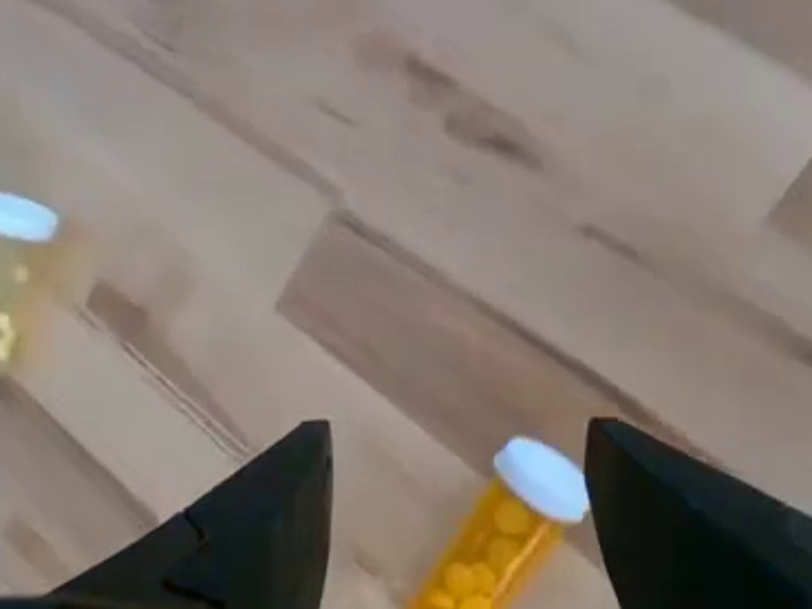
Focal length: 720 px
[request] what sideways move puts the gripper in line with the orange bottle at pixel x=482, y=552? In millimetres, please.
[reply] right by 11 mm
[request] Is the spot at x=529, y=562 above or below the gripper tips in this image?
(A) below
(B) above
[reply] A
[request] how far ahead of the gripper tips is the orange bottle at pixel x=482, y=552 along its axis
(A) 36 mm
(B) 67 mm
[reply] B
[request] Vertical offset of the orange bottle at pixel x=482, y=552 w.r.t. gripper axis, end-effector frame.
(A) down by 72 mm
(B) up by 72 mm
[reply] A
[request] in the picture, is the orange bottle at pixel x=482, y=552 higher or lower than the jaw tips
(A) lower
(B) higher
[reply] A
